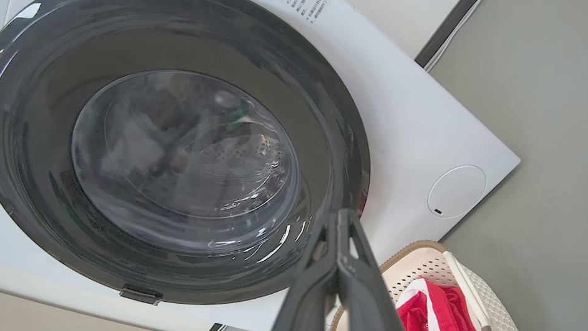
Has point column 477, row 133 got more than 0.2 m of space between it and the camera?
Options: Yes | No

Yes

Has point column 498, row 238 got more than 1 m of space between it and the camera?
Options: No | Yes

No

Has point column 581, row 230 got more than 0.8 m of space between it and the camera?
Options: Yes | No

No

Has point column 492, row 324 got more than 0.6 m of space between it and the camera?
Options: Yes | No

No

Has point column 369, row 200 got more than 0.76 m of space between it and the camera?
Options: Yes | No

No

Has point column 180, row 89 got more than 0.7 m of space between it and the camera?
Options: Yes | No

No

